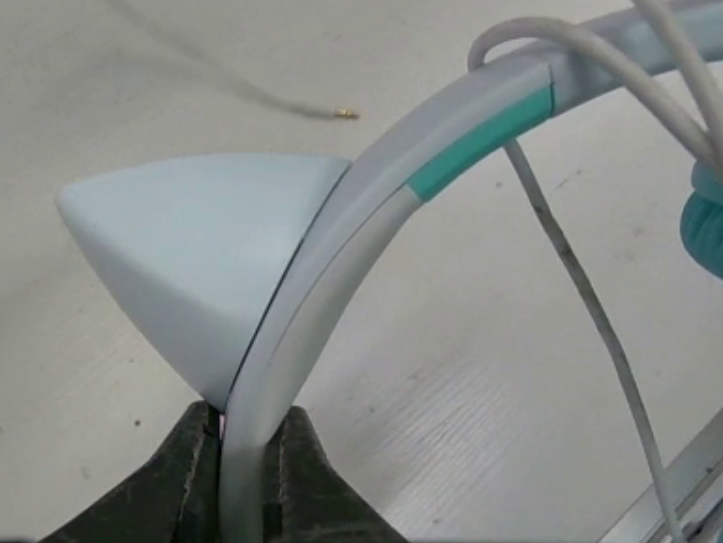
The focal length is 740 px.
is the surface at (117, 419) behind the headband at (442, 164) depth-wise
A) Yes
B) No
A
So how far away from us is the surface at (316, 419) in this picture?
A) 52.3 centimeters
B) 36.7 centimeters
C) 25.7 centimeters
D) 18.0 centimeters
B
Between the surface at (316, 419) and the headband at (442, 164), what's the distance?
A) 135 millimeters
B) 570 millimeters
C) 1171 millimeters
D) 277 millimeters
D
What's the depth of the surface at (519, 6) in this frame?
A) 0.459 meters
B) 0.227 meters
A
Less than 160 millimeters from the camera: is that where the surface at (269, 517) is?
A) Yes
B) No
A
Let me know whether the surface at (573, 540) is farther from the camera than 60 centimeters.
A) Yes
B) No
B
